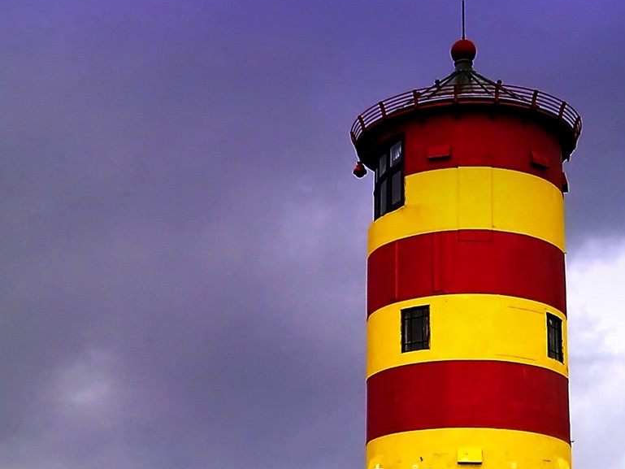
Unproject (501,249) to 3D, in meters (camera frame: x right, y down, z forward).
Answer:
(5.69, 0.45, 39.34)

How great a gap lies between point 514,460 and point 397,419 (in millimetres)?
3691

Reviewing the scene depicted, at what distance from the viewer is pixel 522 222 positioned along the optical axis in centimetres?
3998

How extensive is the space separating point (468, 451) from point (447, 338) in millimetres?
3430

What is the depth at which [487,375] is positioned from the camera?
3797 centimetres

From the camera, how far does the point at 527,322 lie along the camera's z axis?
38983 mm

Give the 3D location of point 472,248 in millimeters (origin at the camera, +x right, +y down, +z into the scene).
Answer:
(4830, 428, 39290)

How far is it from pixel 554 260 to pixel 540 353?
11.1 ft

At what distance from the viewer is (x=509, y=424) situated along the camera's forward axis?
37638 mm

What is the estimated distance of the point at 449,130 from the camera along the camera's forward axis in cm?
4075

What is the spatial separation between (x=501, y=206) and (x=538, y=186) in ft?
5.85

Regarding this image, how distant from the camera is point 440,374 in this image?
38.2 m

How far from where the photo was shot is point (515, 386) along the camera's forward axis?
38101mm

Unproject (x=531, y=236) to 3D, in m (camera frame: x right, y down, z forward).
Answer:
(6.70, 0.09, 40.01)

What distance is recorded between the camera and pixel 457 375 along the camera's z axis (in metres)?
38.0

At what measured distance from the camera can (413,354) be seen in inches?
1533

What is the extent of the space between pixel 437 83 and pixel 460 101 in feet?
6.15

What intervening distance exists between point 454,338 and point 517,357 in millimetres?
1918
